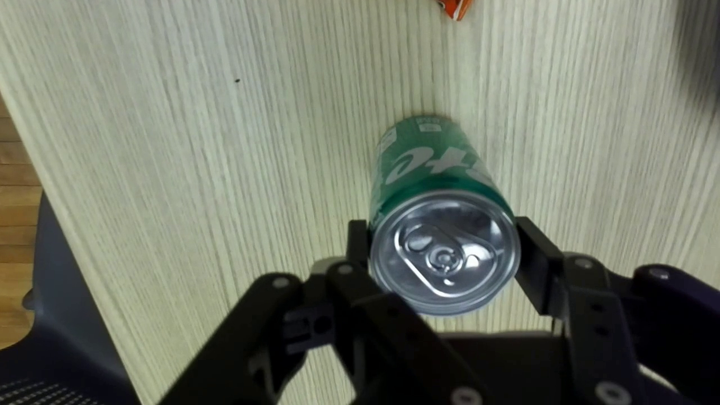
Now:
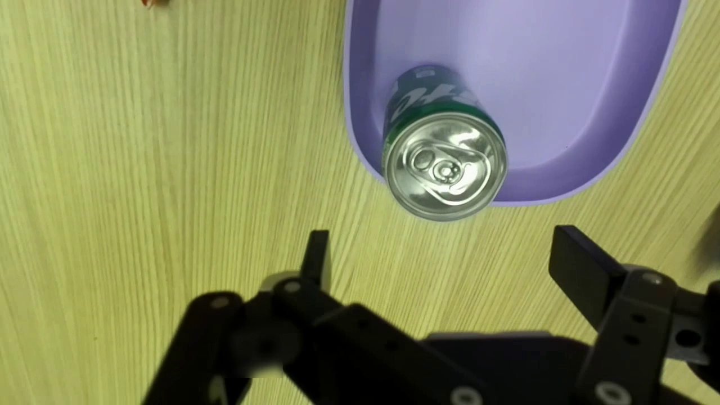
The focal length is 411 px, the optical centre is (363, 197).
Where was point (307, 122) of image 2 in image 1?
[639, 106]
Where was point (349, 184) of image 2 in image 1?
[691, 170]
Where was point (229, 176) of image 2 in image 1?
[536, 199]
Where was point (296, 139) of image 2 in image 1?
[623, 132]
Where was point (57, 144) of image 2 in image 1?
[338, 213]
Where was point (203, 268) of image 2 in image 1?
[500, 317]
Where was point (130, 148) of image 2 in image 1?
hidden
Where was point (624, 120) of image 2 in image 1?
out of view
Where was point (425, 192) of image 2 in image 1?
moved
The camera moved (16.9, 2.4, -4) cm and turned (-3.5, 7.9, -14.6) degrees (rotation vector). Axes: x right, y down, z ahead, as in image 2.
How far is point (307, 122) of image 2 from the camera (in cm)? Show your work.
Same point in image 1: (639, 106)
Lens distortion: small
Corrected for the turn = (639, 106) rotated by (3.5, -7.9, 14.6) degrees = (582, 149)
Parallax in x = 582 - 307 = 275 px
Pixels from centre = 582 - 363 = 219 px
Depth = (focal length · move right - pixels from centre · move ahead) / parallax = (411 · 16.9 - 219 · (-4)) / 275 = (6945.9 - (-876)) / 275 = 7821.9 / 275 = 28.4 cm
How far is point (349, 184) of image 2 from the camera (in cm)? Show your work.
Same point in image 1: (691, 170)
Lens distortion: small
Corrected for the turn = (691, 170) rotated by (3.5, -7.9, 14.6) degrees = (607, 218)
Parallax in x = 607 - 349 = 258 px
Pixels from centre = 607 - 363 = 244 px
Depth = (focal length · move right - pixels from centre · move ahead) / parallax = (411 · 16.9 - 244 · (-4)) / 258 = (6945.9 - (-976)) / 258 = 7921.9 / 258 = 30.7 cm
